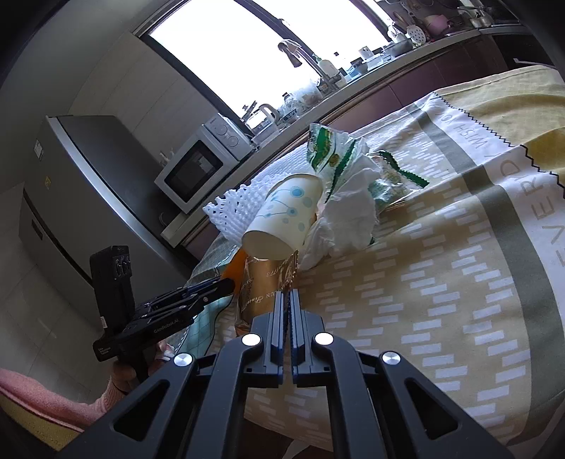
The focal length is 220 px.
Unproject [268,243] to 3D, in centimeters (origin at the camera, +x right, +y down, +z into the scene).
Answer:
(-1.2, -0.1, 17.5)

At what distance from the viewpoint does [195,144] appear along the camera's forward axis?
0.815 m

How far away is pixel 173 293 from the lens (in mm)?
240

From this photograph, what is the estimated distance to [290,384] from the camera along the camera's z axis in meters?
0.116

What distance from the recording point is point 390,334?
10.0 cm

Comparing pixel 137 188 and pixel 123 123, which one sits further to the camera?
pixel 123 123

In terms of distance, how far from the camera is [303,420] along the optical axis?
3.62 inches

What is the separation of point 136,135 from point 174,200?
0.682 meters

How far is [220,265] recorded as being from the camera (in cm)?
33.9

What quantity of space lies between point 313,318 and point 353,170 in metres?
0.114

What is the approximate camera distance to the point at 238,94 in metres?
1.123

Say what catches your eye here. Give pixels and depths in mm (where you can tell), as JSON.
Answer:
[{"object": "fridge", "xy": [71, 184]}, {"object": "gold snack wrapper", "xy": [257, 286], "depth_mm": 171}]

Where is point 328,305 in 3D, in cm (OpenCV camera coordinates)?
(3.1, 4.3, 14.7)

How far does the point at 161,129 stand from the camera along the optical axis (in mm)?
1067

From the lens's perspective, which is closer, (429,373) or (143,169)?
(429,373)

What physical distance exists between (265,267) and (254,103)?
3.794ft

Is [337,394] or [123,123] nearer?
[337,394]

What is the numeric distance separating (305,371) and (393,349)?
0.185 ft
